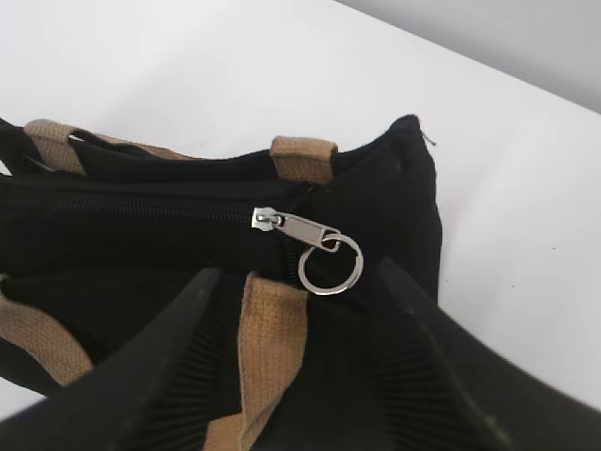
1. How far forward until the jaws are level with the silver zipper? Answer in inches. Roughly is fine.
2 in
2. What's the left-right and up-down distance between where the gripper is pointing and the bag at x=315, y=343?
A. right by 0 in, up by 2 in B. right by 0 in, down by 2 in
B
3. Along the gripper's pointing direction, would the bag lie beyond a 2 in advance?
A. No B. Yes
A
